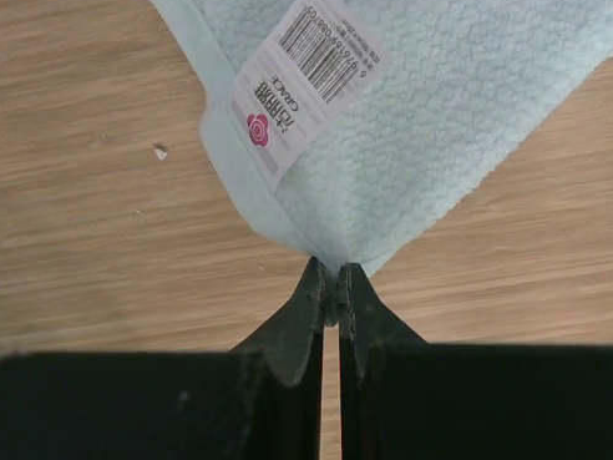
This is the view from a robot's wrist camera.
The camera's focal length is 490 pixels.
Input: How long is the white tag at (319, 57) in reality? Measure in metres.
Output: ~0.051 metres.
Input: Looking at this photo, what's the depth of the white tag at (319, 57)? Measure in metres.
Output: ~0.144 metres.
